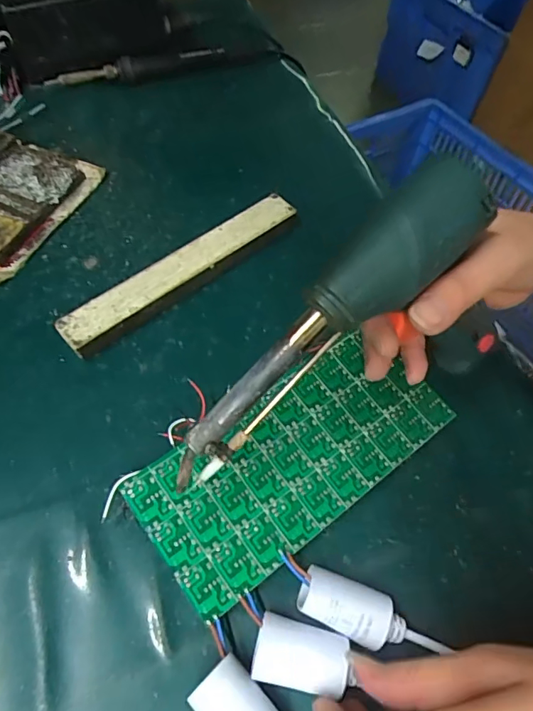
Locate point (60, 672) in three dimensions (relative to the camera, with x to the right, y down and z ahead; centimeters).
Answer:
(-9.9, 15.3, 23.2)

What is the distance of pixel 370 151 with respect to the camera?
103.6cm

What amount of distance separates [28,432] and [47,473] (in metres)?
0.030

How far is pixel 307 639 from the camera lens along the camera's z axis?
0.756 ft

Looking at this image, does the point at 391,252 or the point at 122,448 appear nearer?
the point at 391,252

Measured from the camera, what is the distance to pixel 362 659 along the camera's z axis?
21.6cm

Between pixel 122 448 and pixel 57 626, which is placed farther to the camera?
pixel 122 448

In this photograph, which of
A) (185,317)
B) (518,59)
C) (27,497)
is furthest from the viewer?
(518,59)

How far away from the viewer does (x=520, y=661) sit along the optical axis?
0.188 m

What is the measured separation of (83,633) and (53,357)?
0.552 ft

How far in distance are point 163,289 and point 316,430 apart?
14.4cm

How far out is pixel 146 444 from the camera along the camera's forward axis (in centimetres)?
29.3

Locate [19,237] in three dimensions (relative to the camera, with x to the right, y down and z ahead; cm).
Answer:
(-18.6, -8.9, 36.4)

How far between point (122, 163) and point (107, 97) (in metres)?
0.099

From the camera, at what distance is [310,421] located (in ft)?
0.959

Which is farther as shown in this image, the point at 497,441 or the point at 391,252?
the point at 497,441

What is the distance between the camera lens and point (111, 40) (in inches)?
17.99

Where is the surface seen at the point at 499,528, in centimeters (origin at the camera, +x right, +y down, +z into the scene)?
(13.6, 10.1, 28.1)

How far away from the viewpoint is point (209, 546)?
10.02 inches

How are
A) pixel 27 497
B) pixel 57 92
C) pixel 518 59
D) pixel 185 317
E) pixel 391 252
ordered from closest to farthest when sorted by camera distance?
pixel 391 252 < pixel 27 497 < pixel 185 317 < pixel 57 92 < pixel 518 59

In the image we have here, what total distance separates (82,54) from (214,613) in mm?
492

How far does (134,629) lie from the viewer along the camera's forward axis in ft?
0.801

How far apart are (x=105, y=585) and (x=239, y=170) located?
340mm
